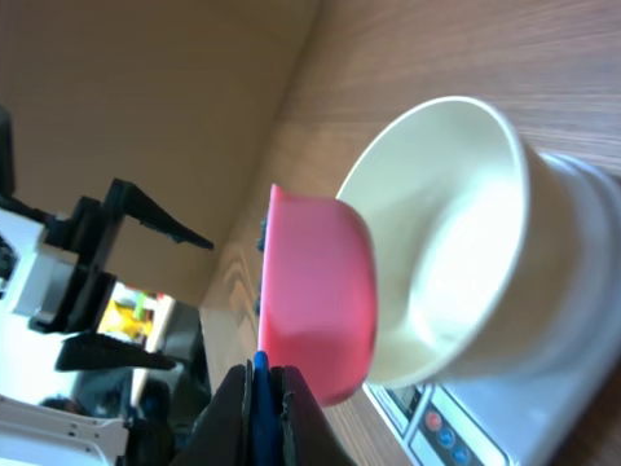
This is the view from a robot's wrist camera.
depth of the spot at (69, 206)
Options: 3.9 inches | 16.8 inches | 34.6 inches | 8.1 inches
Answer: 34.6 inches
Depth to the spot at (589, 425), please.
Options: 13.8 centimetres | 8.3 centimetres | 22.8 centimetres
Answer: 22.8 centimetres
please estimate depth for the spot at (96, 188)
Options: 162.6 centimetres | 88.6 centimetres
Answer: 88.6 centimetres
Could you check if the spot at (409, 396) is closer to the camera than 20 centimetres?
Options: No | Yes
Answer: No
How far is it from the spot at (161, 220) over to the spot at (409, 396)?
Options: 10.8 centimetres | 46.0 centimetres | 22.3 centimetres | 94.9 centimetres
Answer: 22.3 centimetres
